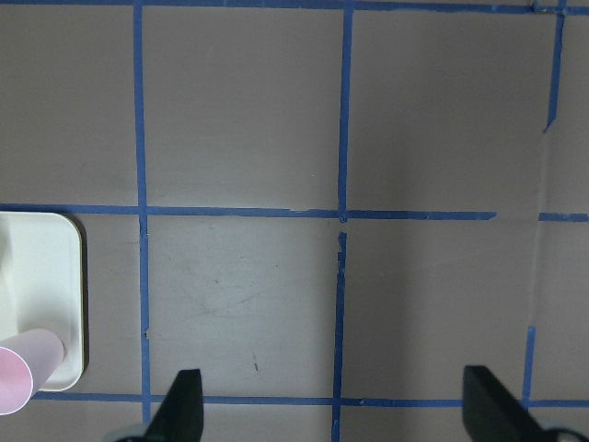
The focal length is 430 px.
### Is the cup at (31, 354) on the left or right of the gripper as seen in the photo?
Left

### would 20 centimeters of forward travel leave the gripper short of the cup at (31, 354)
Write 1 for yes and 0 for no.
1

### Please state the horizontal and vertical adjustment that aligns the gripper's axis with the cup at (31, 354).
30.5 centimeters to the left, 12.1 centimeters down

